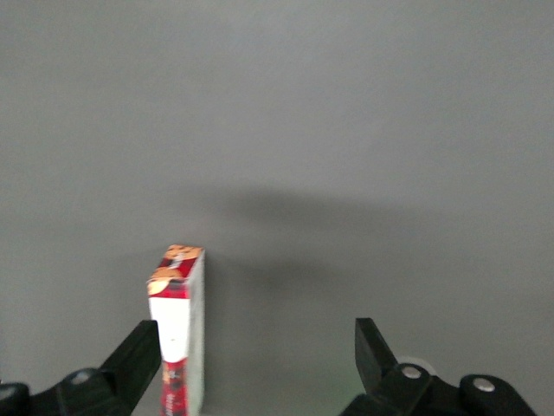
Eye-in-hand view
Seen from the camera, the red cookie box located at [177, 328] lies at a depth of 34.7 cm.
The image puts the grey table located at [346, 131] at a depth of 36.2 cm.
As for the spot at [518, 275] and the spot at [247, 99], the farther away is the spot at [518, 275].
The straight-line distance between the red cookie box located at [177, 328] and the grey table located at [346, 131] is 27.5 cm.
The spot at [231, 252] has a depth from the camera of 41.2 cm.
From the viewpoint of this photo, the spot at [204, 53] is 34.2 cm away.
